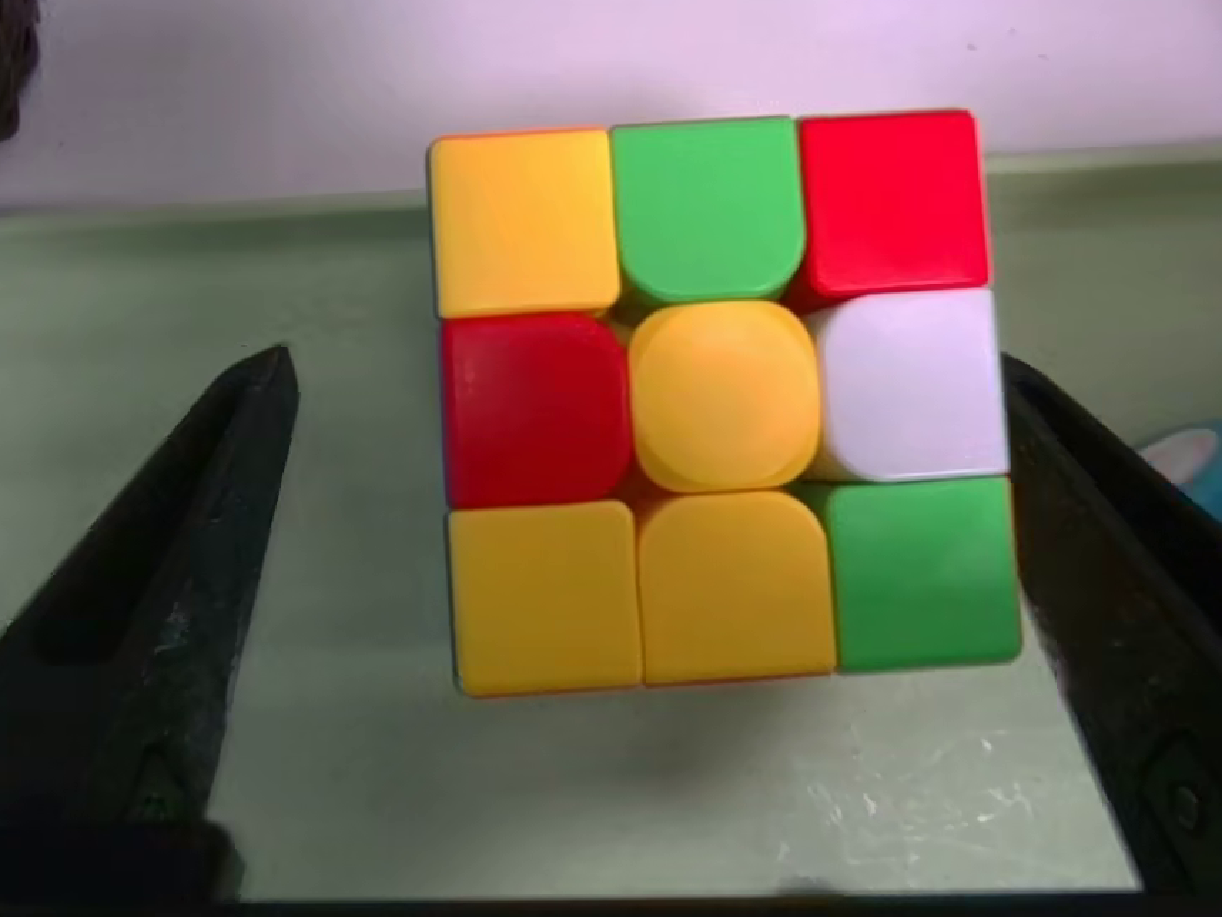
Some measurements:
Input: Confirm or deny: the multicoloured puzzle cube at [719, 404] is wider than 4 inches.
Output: No
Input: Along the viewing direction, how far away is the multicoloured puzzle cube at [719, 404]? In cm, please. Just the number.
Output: 9.1
